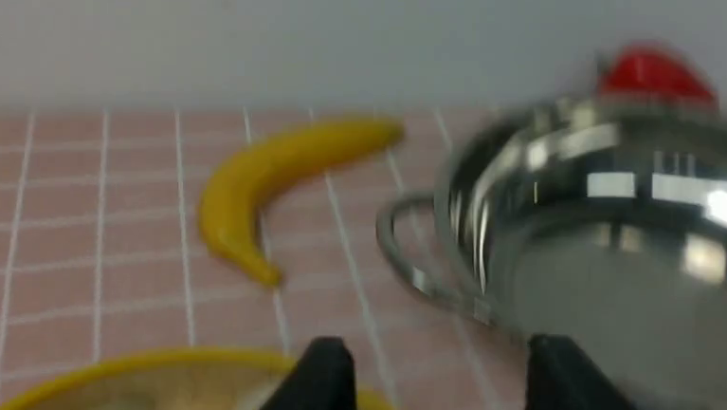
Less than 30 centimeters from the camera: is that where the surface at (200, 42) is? Nope.
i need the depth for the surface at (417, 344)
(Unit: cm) 46.0 centimeters.
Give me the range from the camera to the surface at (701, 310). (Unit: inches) 19.0 inches.
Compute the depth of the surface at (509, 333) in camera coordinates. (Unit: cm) 39.0 centimeters.
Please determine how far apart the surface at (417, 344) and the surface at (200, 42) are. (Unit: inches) 10.9 inches.
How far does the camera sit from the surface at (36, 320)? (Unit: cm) 46.4 centimeters.
